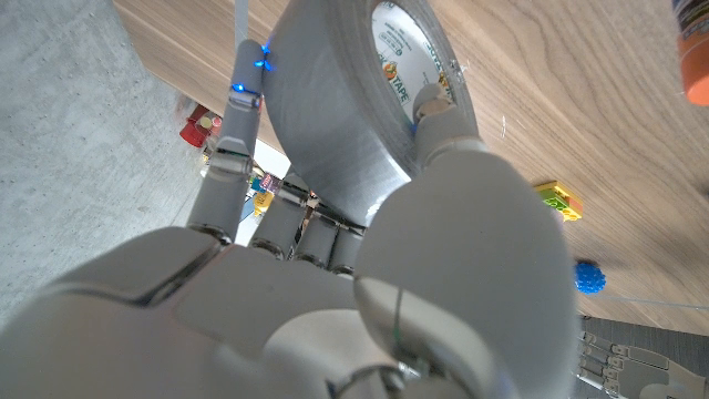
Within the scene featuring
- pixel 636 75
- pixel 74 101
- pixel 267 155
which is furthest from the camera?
pixel 267 155

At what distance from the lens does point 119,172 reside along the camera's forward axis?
2.251 feet

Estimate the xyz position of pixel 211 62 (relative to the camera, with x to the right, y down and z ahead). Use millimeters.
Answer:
(-257, -245, 455)

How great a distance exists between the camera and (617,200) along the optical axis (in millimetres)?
373

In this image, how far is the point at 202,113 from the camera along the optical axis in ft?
2.744

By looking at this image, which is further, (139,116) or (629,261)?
(139,116)

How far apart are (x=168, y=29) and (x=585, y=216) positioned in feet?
2.586

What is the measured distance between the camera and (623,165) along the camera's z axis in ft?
1.052

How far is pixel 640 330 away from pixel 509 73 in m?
1.116

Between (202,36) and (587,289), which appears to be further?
(587,289)

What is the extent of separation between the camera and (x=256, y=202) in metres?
1.315

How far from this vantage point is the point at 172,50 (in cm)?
46.8

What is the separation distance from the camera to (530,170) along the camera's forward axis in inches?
15.27

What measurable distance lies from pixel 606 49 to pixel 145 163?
1061 mm

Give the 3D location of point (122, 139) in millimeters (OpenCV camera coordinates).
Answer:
(-584, -158, 630)

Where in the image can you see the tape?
(366,89)

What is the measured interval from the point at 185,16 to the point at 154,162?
63.7cm

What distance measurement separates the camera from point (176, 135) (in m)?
0.903
